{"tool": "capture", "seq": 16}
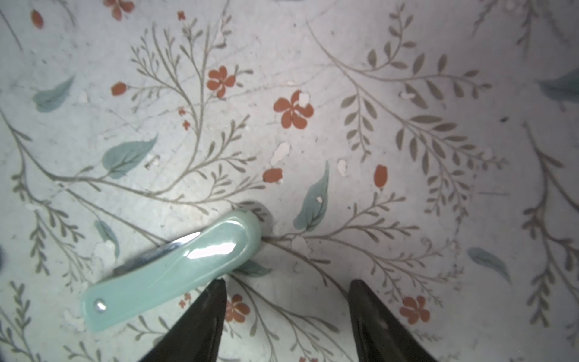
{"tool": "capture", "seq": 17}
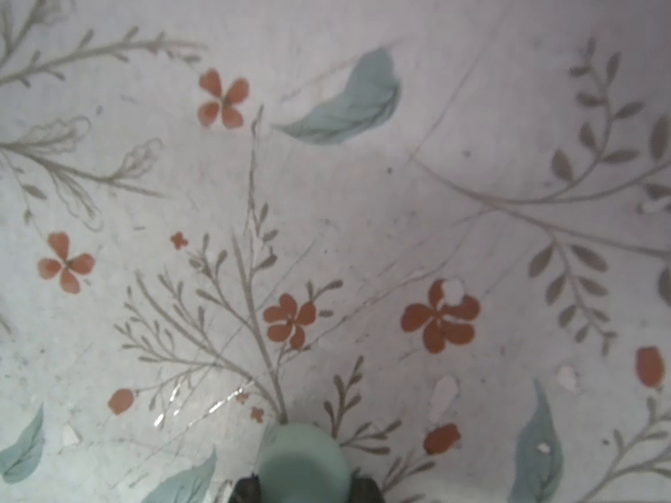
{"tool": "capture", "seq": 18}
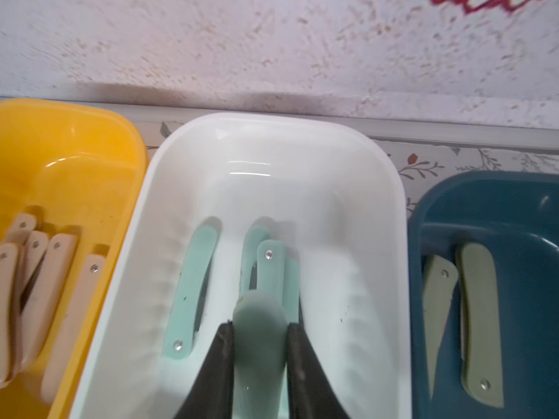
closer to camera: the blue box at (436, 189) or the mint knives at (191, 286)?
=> The blue box is in front.
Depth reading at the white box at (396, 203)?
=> 146 millimeters from the camera.
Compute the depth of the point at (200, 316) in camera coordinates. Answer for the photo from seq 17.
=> About 97 millimeters.
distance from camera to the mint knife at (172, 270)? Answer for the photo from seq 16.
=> Depth: 98 millimeters.
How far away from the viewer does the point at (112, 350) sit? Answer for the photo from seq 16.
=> 113 millimeters, roughly.
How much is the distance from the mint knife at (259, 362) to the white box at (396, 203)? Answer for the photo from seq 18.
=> 111 millimeters or so.
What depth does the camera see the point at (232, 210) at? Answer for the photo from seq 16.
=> About 101 millimeters from the camera.
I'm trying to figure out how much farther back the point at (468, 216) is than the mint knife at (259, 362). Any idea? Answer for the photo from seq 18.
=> That's about 108 millimeters.
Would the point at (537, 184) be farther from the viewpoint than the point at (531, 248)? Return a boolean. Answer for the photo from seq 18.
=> False
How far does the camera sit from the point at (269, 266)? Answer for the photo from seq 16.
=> It's about 102 millimeters away.
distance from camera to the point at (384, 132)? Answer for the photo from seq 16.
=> About 92 millimeters.
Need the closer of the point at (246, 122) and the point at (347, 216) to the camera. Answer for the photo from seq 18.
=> Going with the point at (246, 122).
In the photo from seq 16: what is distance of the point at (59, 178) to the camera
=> 105 millimeters from the camera.
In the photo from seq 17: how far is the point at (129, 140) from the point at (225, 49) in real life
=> Straight line: 30 millimeters.
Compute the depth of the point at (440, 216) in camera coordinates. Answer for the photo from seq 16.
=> 94 millimeters.
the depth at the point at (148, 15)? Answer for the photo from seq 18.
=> Its depth is about 182 millimeters.
